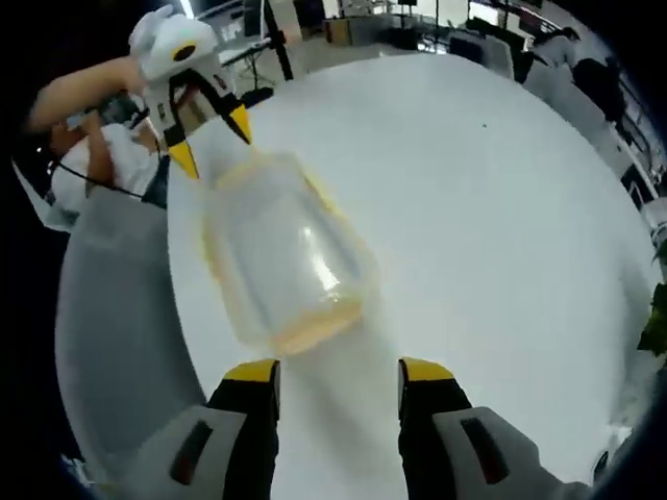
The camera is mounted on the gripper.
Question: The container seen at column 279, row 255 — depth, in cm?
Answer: The depth is 23.7 cm.

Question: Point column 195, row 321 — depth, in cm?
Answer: The depth is 21.6 cm.

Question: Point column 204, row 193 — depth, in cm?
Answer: The depth is 30.4 cm.

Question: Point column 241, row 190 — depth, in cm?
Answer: The depth is 29.1 cm.

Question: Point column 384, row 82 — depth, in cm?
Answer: The depth is 40.6 cm.

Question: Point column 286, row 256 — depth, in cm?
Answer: The depth is 23.6 cm.

